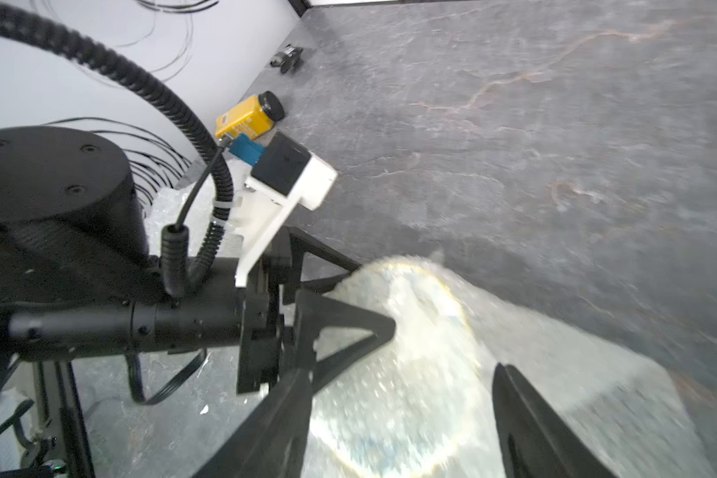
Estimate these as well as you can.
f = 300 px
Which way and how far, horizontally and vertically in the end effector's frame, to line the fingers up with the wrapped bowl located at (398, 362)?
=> 0.4 centimetres left, 7.7 centimetres down
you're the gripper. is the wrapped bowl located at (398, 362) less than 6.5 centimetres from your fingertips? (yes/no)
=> no
